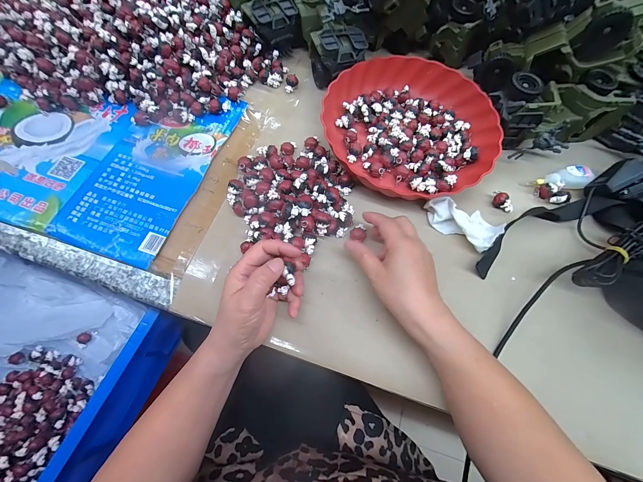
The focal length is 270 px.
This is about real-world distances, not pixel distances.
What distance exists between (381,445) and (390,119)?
1.473 ft

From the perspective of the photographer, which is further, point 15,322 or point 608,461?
point 15,322

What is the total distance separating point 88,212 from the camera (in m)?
0.35

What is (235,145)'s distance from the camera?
0.41m

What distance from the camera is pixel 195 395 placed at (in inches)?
10.09

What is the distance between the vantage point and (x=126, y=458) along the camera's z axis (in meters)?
0.24

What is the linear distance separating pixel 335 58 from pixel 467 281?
366 millimetres

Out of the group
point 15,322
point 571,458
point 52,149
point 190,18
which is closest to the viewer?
point 571,458

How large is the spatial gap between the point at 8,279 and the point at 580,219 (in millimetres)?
949

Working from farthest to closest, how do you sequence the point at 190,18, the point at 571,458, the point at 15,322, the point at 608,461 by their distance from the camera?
the point at 15,322, the point at 190,18, the point at 608,461, the point at 571,458

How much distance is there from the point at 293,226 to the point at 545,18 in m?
0.45

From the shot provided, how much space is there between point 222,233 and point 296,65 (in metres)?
0.34

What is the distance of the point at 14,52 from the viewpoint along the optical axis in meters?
0.41

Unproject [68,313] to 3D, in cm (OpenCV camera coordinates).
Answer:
(-48.7, 14.0, 52.8)

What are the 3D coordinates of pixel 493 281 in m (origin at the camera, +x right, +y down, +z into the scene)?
(0.210, 0.049, 0.336)

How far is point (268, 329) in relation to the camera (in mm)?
300

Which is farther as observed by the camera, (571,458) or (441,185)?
(441,185)

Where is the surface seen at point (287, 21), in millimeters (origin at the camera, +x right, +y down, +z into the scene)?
(-55, -354, 443)

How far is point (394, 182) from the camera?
0.39 m

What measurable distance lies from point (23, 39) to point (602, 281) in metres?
0.84

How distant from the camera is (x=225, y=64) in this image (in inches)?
17.16

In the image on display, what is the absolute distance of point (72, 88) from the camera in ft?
1.34

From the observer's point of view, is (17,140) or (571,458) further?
(17,140)
